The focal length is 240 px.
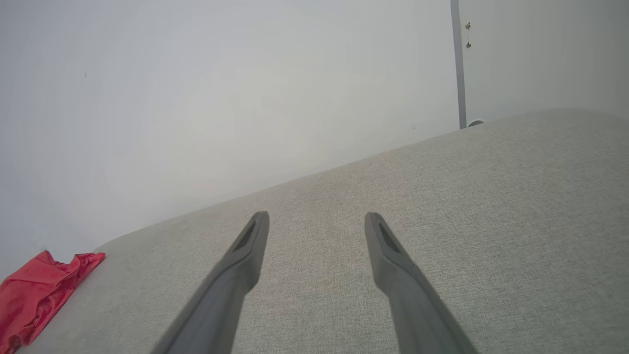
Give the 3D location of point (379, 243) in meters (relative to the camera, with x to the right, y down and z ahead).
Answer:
(0.024, 0.024, 0.087)

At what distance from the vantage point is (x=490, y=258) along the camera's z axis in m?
0.197

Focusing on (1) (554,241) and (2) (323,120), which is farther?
(2) (323,120)

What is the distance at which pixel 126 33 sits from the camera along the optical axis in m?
0.462

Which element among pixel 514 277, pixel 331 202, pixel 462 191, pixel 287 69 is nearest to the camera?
pixel 514 277

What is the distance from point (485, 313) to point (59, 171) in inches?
37.38

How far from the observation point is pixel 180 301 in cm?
28.1

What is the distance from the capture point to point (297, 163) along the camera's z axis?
1.975 feet

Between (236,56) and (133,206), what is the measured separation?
53.3 centimetres

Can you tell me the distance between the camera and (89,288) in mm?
398

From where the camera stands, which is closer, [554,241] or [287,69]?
[554,241]

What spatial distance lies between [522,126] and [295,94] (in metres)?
0.395

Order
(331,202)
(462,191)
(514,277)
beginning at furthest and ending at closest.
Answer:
(331,202), (462,191), (514,277)

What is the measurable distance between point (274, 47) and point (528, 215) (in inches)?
18.52

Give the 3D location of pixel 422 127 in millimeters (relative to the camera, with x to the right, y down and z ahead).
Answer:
(247, -112, 548)

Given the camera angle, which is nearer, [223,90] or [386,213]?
[386,213]

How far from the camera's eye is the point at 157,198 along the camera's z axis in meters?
0.670

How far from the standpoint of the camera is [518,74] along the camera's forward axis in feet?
1.764

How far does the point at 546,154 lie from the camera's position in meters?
0.272

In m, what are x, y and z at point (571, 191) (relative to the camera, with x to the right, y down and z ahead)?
(0.244, 0.014, 0.220)

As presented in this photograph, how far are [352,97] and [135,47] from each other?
0.451m

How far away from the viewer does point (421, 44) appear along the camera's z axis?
1.511 feet

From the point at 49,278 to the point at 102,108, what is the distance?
1.189 feet
